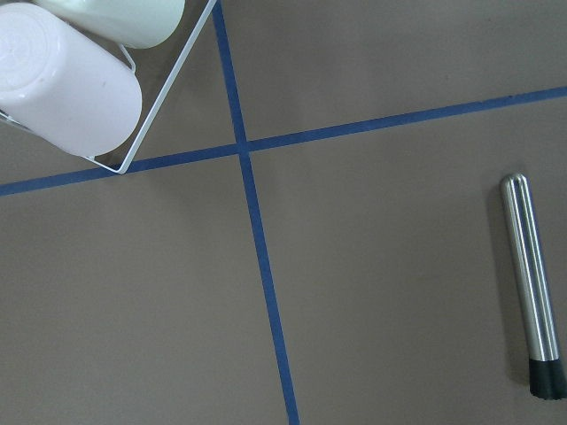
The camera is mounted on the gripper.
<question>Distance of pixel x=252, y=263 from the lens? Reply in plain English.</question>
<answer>About 0.383 meters.</answer>
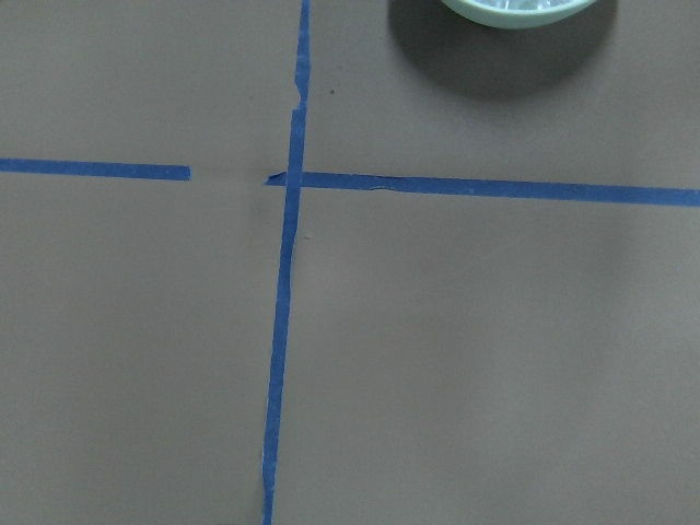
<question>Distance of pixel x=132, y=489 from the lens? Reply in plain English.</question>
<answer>About 0.344 meters.</answer>
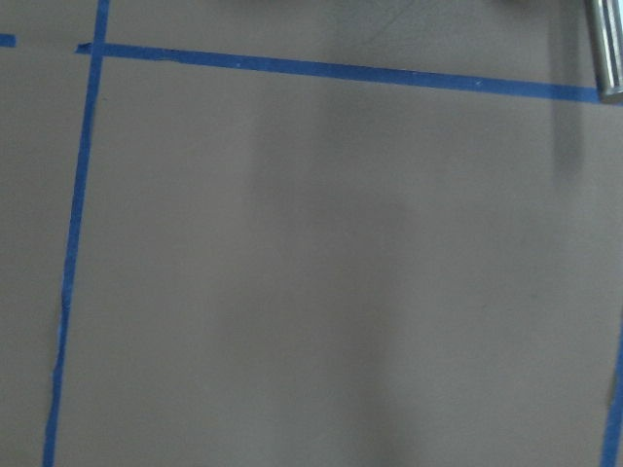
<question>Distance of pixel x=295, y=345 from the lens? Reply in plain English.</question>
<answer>About 0.328 meters.</answer>
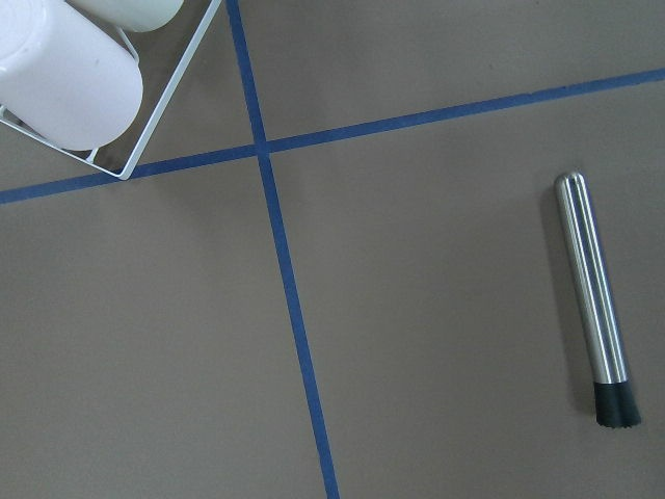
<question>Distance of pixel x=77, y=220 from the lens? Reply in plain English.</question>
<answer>About 0.384 meters.</answer>
